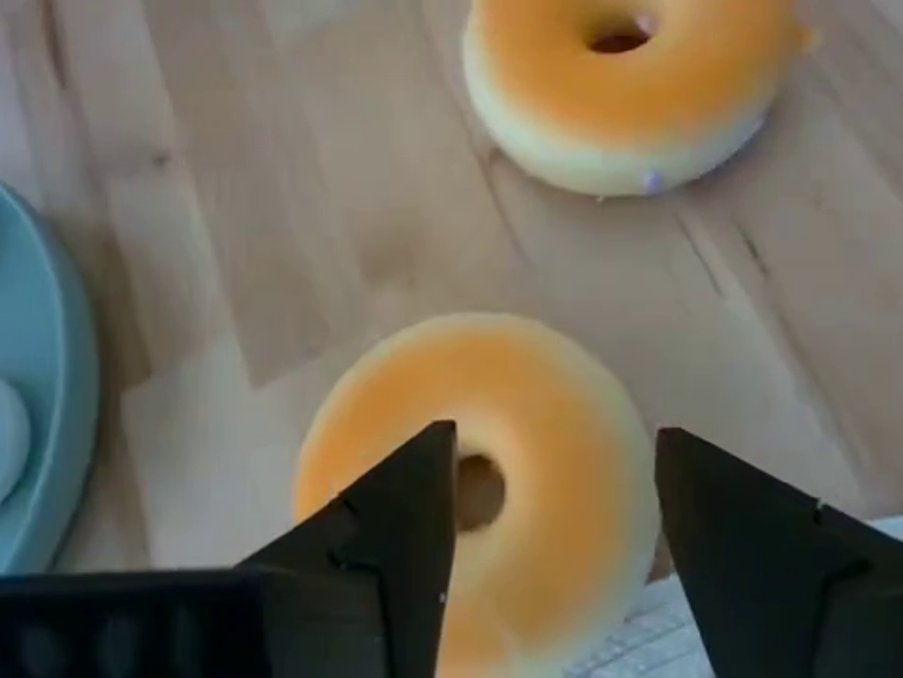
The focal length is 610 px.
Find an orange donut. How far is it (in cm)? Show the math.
Pixel: (623, 85)
Edges: (471, 97), (772, 97)
Size in the image = 772 - 471 = 301 px
True size ≈ 7.3 cm
Distance = focal length × true size / size in the image = 610 × 7.3 / 301 = 14.8 cm
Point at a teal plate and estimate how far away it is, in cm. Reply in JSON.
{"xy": [4, 322], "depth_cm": 20.0}
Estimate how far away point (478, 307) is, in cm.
16.7
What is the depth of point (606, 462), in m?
0.123
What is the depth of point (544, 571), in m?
0.114
